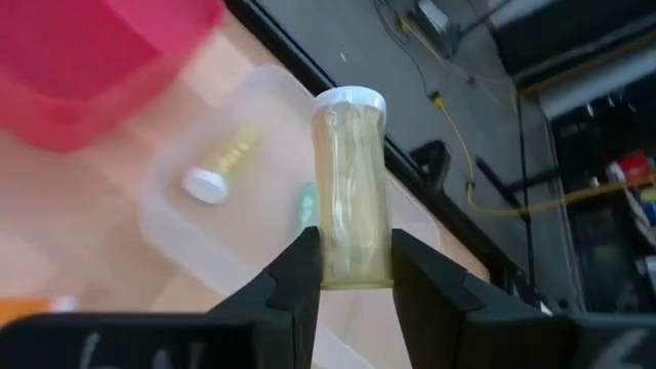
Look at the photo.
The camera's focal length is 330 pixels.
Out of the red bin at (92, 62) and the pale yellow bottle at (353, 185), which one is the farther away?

In terms of distance to the camera, between the red bin at (92, 62) and the pale yellow bottle at (353, 185) the larger belongs to the red bin.

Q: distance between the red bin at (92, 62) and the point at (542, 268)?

The point at (542, 268) lies at a distance from the red bin at (92, 62) of about 371.1 centimetres.

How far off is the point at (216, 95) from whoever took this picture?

The distance from the camera to the point at (216, 95) is 27.4 centimetres.

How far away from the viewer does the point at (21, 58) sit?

The picture puts the point at (21, 58) at a depth of 19.3 centimetres.

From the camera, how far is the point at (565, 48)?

From the lens, the point at (565, 48) is about 363.1 centimetres away.

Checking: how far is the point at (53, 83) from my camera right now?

Seen from the camera, the point at (53, 83) lies at a depth of 19.9 centimetres.

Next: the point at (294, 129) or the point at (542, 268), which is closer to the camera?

Of the point at (542, 268) and the point at (294, 129), the one nearer the lens is the point at (294, 129).

